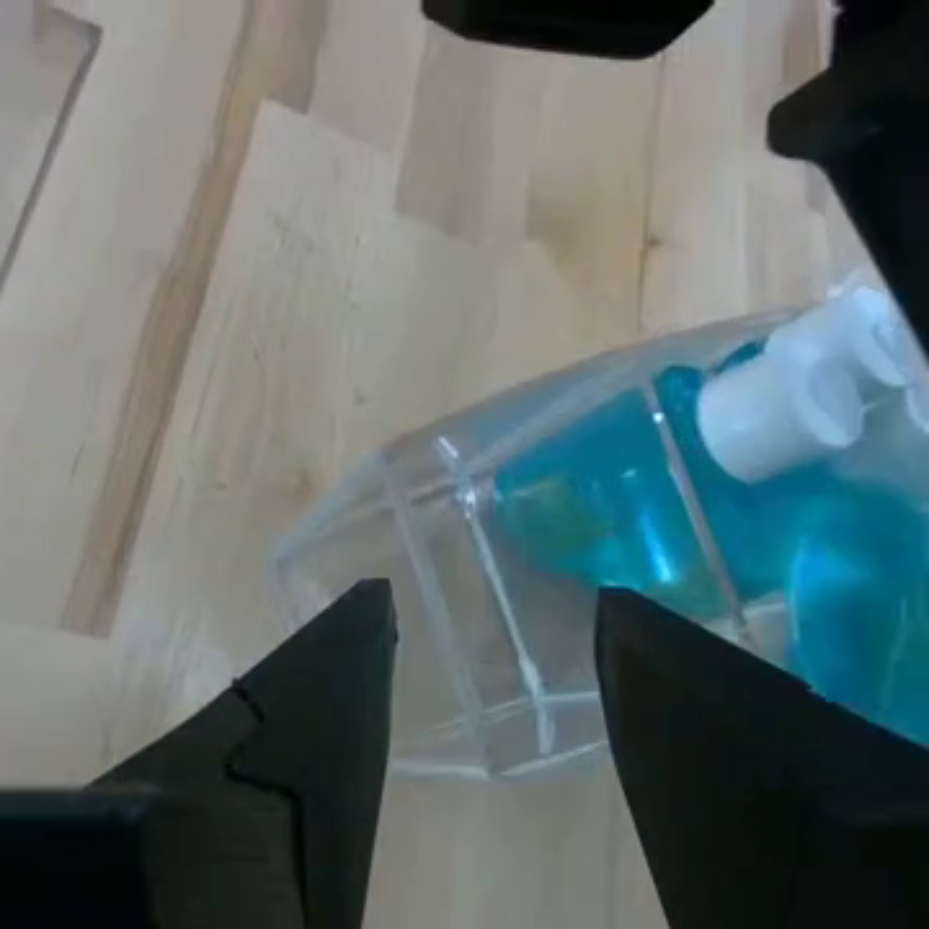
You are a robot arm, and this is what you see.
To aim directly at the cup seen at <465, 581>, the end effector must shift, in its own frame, down.
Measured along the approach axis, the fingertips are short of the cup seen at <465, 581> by 99mm.
